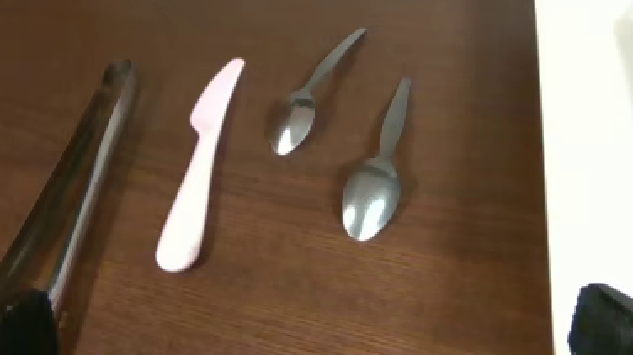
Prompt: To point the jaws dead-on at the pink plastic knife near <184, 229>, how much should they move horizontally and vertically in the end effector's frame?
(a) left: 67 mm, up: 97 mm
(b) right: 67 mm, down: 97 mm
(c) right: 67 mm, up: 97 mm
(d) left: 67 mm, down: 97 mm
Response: d

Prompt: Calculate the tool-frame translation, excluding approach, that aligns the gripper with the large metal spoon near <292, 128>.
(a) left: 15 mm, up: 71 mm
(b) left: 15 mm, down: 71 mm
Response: b

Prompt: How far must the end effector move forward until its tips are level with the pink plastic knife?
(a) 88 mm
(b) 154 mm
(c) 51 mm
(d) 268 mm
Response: b

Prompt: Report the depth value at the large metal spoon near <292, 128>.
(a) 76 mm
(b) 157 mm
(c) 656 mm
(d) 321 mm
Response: d

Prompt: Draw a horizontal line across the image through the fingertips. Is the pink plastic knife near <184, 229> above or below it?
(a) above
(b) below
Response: a

